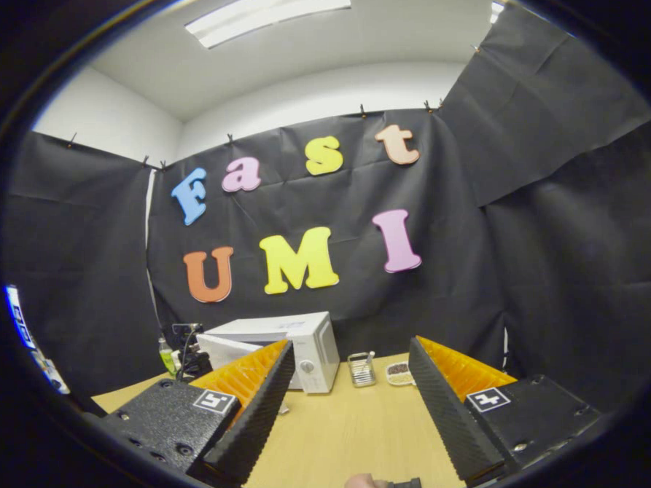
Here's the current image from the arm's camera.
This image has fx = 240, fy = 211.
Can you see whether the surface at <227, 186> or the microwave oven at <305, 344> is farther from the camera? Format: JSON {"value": "surface at <227, 186>"}
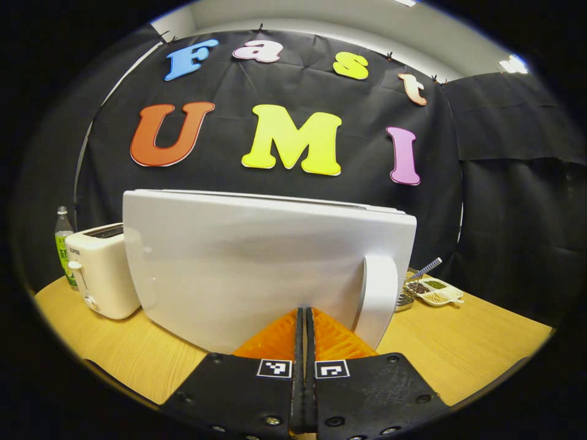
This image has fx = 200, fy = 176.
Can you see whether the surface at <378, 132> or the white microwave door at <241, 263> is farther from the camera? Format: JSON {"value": "surface at <378, 132>"}
